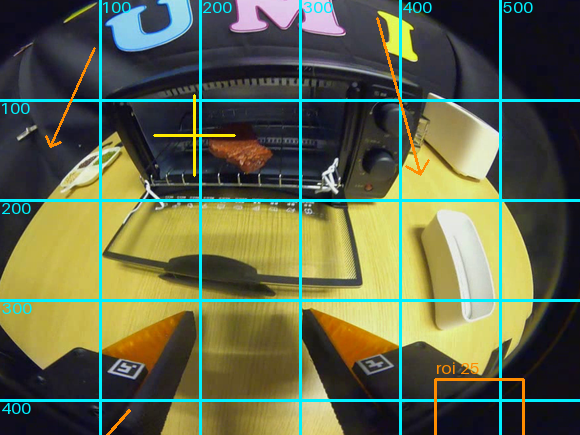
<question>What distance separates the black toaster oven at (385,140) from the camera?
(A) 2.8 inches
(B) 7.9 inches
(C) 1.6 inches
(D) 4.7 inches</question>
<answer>(B) 7.9 inches</answer>
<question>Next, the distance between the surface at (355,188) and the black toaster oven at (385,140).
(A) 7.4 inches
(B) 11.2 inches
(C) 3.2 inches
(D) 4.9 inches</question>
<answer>(C) 3.2 inches</answer>
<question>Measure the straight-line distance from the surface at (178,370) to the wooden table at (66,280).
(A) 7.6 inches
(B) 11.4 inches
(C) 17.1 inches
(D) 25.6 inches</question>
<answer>(B) 11.4 inches</answer>
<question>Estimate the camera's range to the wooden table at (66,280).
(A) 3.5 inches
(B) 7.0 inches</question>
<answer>(B) 7.0 inches</answer>
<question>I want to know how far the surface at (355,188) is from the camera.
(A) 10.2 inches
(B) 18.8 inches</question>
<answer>(A) 10.2 inches</answer>
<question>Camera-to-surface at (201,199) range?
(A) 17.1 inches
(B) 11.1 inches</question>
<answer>(B) 11.1 inches</answer>
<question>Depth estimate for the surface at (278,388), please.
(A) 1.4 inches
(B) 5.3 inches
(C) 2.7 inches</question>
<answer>(B) 5.3 inches</answer>
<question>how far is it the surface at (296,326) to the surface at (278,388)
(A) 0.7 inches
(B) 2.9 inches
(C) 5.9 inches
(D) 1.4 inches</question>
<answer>(B) 2.9 inches</answer>
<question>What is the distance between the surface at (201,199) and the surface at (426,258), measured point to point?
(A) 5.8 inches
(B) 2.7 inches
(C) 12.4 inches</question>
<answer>(C) 12.4 inches</answer>
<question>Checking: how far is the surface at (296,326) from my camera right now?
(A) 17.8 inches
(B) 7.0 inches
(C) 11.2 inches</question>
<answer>(B) 7.0 inches</answer>
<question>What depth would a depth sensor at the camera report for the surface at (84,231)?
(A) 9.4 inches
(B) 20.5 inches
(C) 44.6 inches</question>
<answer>(A) 9.4 inches</answer>
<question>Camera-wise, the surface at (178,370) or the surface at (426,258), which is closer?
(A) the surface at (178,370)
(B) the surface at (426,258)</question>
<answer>(A) the surface at (178,370)</answer>
